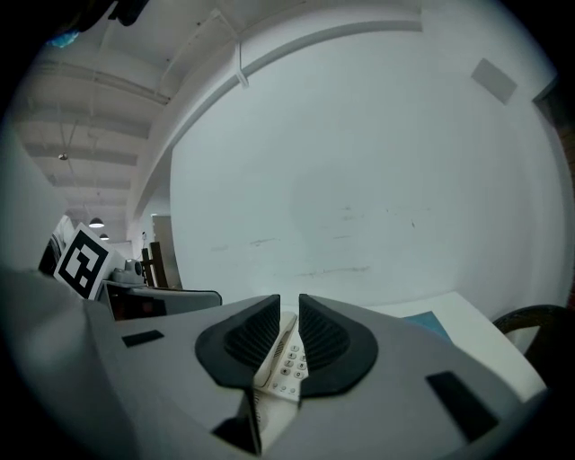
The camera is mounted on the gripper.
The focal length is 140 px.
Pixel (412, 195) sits 341 mm from the camera.
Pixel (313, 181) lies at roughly 482 mm from the camera.
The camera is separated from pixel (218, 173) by 704 mm.
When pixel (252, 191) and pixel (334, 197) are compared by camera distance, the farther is pixel (252, 191).
